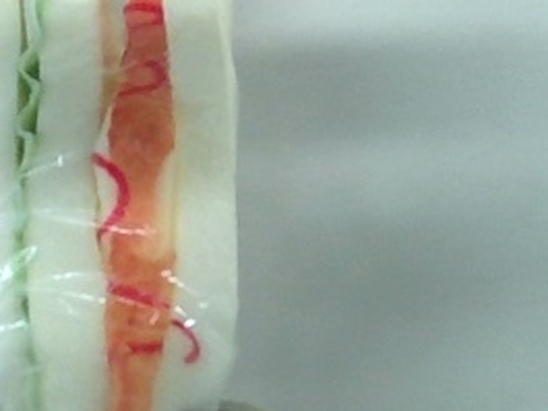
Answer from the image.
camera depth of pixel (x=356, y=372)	27 cm
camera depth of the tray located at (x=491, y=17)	23 cm
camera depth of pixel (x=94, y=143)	10 cm
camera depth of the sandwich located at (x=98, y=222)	10 cm
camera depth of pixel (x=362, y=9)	23 cm
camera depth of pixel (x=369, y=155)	24 cm
